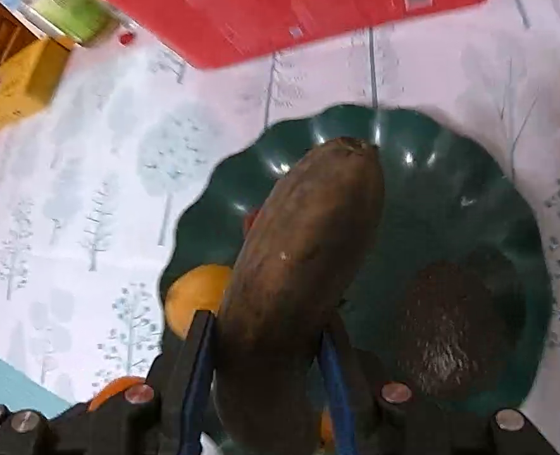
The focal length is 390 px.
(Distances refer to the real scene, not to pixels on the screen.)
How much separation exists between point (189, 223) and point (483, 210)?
0.19 m

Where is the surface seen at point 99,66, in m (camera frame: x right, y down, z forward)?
(-0.223, -0.200, 0.413)

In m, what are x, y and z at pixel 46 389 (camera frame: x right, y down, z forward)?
(-0.233, 0.165, 0.313)

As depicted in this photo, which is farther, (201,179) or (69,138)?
(69,138)

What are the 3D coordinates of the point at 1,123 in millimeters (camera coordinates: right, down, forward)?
(-443, -164, 484)

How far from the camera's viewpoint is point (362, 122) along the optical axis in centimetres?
23.2

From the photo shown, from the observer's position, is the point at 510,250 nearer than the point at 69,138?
Yes

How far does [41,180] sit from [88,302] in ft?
0.62

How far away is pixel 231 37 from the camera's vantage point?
0.28 meters

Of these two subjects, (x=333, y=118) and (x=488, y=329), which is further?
(x=333, y=118)

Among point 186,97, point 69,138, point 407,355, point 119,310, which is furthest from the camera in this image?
point 69,138

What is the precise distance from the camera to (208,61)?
0.31m

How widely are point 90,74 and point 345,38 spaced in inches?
12.81

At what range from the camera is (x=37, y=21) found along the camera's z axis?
40.2cm

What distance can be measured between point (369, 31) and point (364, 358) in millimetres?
266

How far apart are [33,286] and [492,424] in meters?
0.43

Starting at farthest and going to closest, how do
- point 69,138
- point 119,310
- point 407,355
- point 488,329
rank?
point 69,138, point 119,310, point 407,355, point 488,329

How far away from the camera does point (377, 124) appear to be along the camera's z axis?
22.8 centimetres

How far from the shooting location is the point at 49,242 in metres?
0.36

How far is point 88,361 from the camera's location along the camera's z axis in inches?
11.78

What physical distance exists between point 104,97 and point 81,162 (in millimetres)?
81

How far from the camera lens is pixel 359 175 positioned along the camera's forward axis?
0.10 metres

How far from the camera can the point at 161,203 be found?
30.8 centimetres
